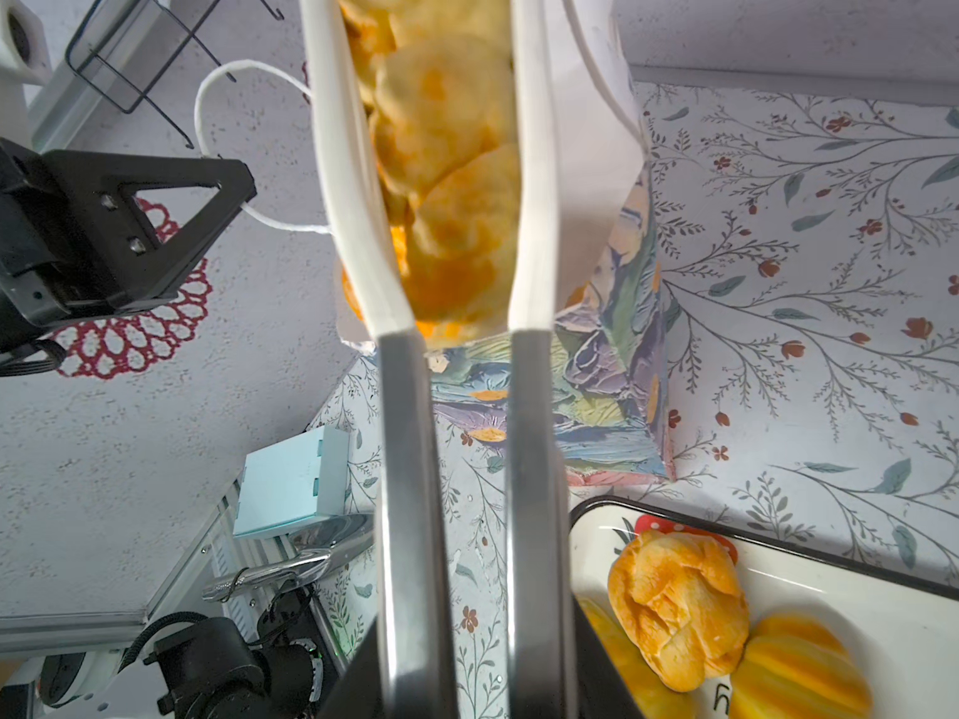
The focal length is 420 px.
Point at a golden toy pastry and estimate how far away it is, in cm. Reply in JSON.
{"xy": [676, 596], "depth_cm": 27.7}
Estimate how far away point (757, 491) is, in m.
0.314
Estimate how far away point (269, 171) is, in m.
0.505
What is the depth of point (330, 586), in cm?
48.6
